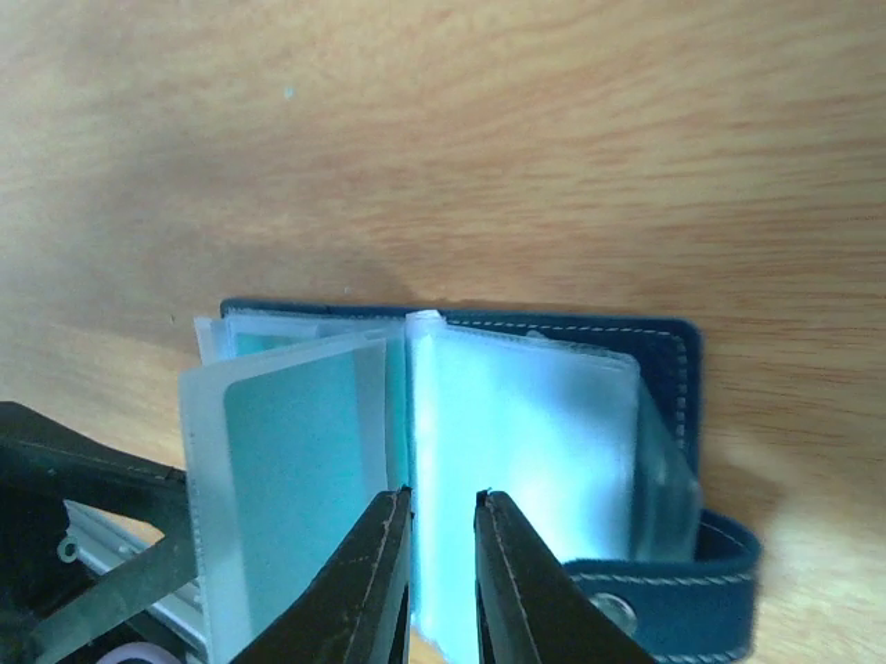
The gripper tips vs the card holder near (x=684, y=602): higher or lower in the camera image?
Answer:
Higher
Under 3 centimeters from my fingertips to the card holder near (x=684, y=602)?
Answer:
No
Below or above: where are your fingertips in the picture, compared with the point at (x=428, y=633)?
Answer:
Above
